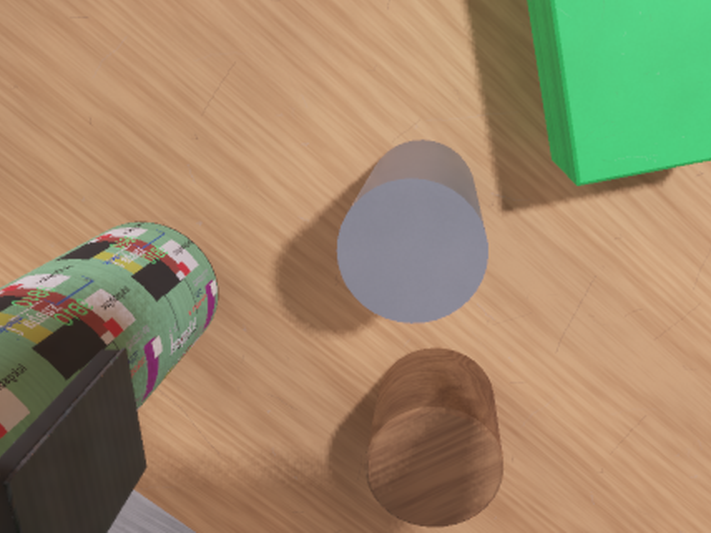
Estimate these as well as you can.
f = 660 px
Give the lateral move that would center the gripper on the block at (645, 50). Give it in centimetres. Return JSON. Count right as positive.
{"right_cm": 6.0}
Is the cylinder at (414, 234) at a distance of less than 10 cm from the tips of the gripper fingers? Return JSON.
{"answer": true}
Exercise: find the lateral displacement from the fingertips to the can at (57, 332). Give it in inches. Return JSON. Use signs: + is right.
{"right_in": -3.7}
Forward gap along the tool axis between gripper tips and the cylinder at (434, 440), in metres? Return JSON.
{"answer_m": 0.091}
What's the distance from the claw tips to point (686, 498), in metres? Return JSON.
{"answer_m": 0.221}
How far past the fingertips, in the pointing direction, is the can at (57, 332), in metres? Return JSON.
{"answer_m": 0.054}
